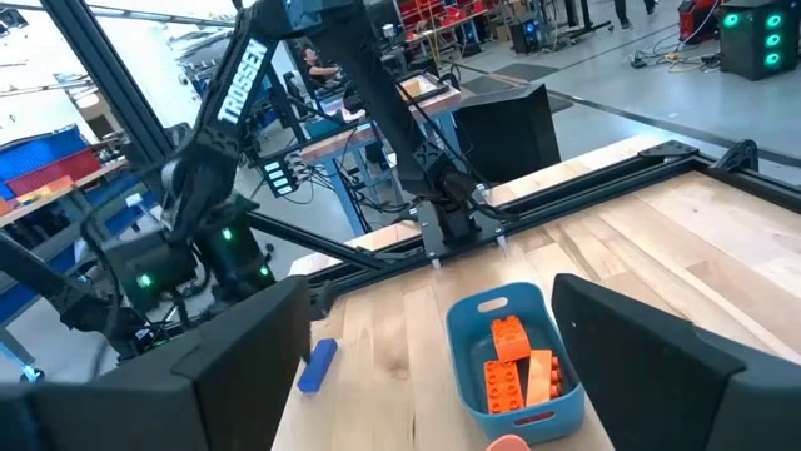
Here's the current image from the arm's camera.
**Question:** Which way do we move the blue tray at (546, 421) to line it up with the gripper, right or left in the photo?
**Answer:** left

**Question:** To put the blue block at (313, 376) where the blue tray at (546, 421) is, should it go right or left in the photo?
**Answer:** right

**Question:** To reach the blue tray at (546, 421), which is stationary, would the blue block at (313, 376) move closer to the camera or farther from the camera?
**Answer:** closer

